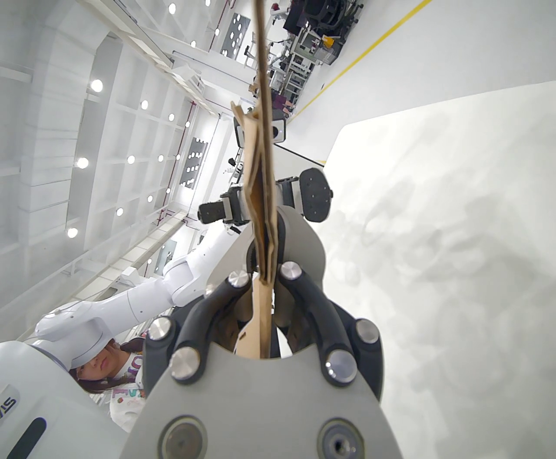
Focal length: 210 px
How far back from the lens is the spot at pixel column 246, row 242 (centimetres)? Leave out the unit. 10.7
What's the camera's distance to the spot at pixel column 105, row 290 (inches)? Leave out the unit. 188.9
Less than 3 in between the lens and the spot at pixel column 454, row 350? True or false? false
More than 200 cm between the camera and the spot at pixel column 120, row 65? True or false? true
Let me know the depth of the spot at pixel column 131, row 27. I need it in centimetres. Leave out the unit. 320.6
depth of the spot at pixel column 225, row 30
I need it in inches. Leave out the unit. 222.3
